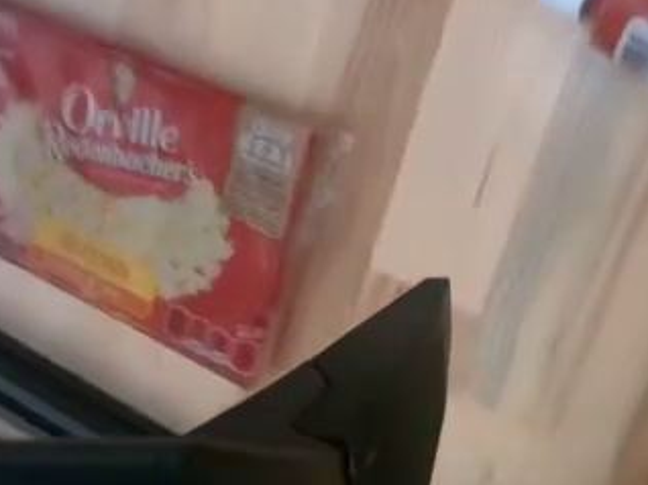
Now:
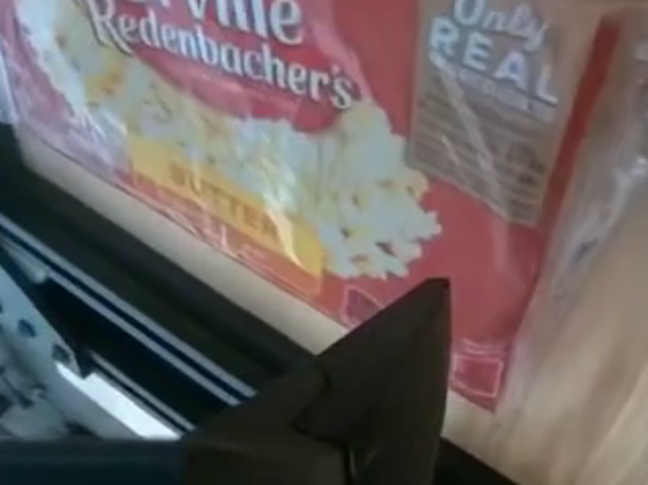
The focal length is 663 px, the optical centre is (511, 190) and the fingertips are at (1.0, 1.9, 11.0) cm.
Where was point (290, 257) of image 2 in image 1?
[135, 291]
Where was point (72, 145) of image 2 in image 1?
out of view
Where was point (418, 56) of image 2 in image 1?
[233, 153]
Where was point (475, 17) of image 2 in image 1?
[261, 132]
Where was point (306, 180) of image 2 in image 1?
[157, 232]
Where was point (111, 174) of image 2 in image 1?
[12, 250]
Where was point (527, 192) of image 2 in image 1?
[279, 219]
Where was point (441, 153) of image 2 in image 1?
[239, 204]
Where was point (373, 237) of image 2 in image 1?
[193, 265]
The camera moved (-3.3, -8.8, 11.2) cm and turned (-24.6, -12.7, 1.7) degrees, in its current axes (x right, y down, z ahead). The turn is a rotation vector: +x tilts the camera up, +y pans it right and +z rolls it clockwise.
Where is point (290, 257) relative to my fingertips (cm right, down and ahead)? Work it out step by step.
In image 1: (135, 291)
Lens distortion: small
Without the rotation = (135, 291) rotated by (24.6, 12.7, -1.7) degrees = (304, 12)
Shift in y = 12 − 257 = -245 px
Pixels from centre = 12 − 190 = -178 px
Depth = (focal length × move down − pixels from centre × move ahead) / shift = (663 × (-8.8) − (-178) × 11.2) / (-245) = (-5834.4 − (-1993.6)) / (-245) = -3840.8 / (-245) = 15.7 cm
Right of the camera = (x − centre x) × depth / focal length = (290 − 511) × 15.7 / 663 = -5.2 cm
Down from the camera = (y − centre y) × depth / focal length = (257 − 190) × 15.7 / 663 = 1.6 cm
Offset = (right, down, depth) − fingertips = (-5.2, 1.6, 15.7) − (1.0, 1.9, 11.0) = (-6.2, -0.3, 4.7) cm
Between the fingers? no
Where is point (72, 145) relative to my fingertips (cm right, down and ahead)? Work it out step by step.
In image 1: out of view, so can't triangulate
Depth ≈ 17.8 cm
Right of the camera ≈ -12.0 cm
Down from the camera ≈ -1.2 cm
Offset = (right, down, depth) − fingertips = (-12.0, -1.2, 17.8) − (1.0, 1.9, 11.0) = (-13.0, -3.1, 6.8) cm
Between the fingers? no
